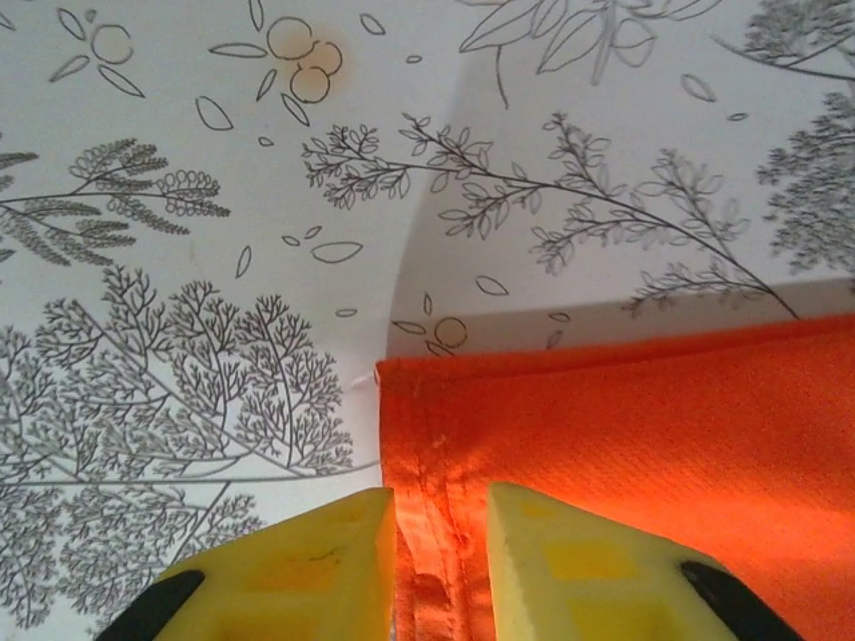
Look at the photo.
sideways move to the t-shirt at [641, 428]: right 5 centimetres
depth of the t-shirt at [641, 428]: 12 centimetres
